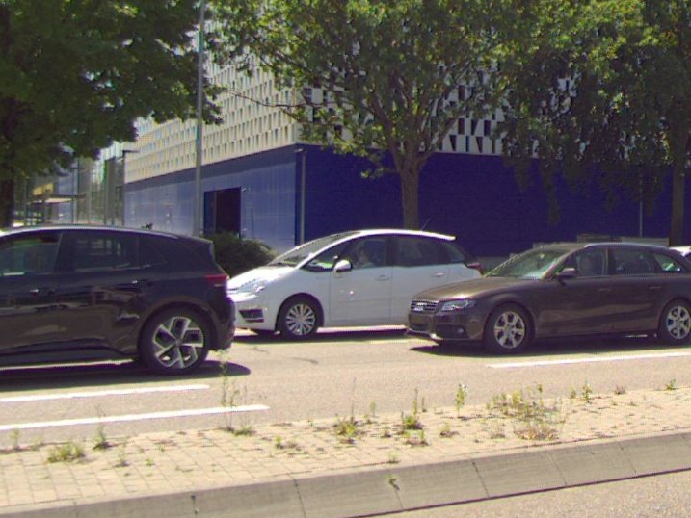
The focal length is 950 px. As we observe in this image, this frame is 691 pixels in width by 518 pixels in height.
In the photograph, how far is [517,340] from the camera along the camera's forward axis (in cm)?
1230

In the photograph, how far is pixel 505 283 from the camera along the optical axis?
11792mm

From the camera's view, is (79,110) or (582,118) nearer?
(79,110)

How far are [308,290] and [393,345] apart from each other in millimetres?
2772

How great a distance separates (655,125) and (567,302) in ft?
71.1

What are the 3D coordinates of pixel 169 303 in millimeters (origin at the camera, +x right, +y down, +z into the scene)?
(-1797, 445, 10276)

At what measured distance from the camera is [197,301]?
420 inches

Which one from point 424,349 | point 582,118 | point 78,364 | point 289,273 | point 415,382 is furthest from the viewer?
point 582,118

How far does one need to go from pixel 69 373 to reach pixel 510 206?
37.3 meters

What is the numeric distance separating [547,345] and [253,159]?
35.5 metres

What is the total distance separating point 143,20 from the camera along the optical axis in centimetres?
2600

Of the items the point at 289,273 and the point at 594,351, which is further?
the point at 289,273

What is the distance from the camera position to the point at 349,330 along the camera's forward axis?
47.0 ft

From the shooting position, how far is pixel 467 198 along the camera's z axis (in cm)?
4463

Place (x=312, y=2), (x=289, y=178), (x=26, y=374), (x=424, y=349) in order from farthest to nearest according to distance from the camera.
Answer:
1. (x=289, y=178)
2. (x=312, y=2)
3. (x=424, y=349)
4. (x=26, y=374)

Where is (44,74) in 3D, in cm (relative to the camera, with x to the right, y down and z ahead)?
(-792, -477, 2653)

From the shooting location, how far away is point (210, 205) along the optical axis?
5637 centimetres

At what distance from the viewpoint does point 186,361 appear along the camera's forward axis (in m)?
10.4

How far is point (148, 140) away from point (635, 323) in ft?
196

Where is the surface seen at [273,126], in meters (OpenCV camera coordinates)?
(-3.11, -5.74, 43.18)

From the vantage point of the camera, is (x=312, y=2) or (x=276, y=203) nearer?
(x=312, y=2)

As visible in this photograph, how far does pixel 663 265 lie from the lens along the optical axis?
515 inches

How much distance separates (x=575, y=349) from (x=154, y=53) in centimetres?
1791
